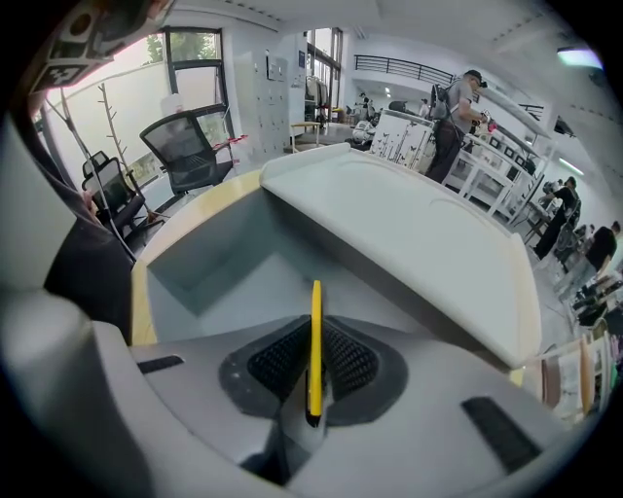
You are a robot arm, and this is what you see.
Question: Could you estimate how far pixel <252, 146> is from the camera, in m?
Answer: About 2.233 meters.

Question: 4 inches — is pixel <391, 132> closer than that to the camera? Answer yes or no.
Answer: no

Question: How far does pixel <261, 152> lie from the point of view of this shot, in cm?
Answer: It's about 229.4 centimeters away.

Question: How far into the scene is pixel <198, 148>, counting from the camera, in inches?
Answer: 30.6 inches, roughly.

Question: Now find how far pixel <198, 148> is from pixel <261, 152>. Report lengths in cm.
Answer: Close to 180.0 centimeters.

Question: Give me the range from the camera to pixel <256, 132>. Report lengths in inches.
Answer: It's about 79.9 inches away.

